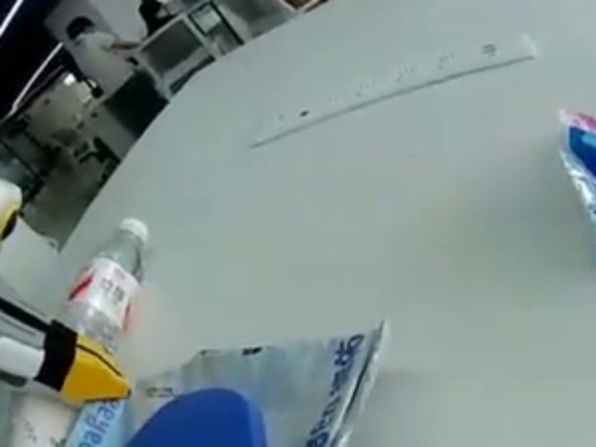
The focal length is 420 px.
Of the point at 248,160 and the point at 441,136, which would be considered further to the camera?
the point at 248,160

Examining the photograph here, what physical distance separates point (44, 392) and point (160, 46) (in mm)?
2795

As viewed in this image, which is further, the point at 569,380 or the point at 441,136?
the point at 441,136

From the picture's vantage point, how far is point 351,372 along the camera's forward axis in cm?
14.7

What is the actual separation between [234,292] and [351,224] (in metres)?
0.09

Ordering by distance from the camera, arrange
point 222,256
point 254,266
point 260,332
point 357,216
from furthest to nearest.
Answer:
1. point 222,256
2. point 254,266
3. point 357,216
4. point 260,332

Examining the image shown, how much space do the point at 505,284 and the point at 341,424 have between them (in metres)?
0.10

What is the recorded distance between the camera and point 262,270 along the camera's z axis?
28.2cm

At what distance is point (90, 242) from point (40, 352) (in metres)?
0.41

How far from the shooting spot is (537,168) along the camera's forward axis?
0.21 m

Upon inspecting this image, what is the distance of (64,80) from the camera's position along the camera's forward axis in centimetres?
433.1

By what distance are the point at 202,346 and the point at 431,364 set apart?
0.15m

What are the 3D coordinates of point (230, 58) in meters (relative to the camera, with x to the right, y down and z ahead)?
(-0.161, -0.402, 0.954)

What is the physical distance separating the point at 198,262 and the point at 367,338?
0.21 m

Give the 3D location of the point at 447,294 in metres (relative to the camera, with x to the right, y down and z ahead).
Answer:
(0.071, 0.032, 0.188)

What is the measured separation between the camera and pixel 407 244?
22.5 centimetres

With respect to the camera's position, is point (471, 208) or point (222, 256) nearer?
point (471, 208)

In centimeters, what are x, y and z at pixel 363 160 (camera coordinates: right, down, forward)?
(4.8, -4.8, 30.9)

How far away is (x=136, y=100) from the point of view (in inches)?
136.46

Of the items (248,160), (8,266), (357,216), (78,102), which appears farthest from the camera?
(78,102)

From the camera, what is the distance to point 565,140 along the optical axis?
170 millimetres

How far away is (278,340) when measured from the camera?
228mm

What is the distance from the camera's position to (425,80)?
34.6 centimetres
